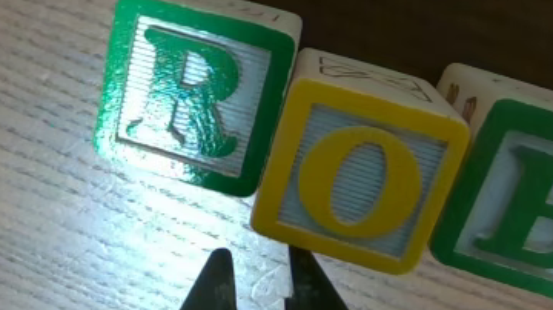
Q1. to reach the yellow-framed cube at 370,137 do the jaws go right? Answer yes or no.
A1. Yes

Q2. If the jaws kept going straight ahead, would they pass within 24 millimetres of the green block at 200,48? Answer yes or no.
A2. No

